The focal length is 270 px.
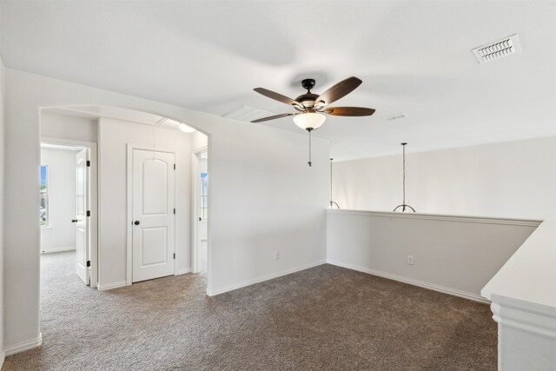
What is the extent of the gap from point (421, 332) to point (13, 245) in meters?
3.84

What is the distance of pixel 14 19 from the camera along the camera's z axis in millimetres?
1644

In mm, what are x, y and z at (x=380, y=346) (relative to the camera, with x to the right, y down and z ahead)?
(921, 1450, 2418)

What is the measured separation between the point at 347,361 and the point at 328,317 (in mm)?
738

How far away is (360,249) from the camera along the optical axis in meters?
4.71

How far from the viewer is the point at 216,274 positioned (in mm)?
3650

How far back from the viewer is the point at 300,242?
4.74m

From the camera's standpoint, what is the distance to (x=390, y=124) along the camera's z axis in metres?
4.16

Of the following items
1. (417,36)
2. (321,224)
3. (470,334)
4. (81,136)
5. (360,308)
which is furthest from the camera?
(321,224)

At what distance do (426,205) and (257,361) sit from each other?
19.3ft

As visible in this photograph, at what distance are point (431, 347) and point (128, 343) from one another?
2.76m

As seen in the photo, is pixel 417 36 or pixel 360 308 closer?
pixel 417 36

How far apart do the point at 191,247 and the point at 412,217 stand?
12.0 feet

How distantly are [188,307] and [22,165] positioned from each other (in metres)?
2.20

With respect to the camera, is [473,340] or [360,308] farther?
[360,308]

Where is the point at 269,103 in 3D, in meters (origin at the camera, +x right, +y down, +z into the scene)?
(-0.10, -0.96, 3.16)

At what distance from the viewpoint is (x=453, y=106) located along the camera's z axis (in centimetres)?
328

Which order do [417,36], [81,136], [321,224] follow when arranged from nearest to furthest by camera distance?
[417,36] → [81,136] → [321,224]

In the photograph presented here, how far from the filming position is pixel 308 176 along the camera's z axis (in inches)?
194

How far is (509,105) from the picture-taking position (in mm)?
3225

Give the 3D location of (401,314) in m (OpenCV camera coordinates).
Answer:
(1.40, 1.46, 3.03)

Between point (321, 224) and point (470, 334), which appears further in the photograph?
point (321, 224)

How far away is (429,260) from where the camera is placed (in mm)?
3934
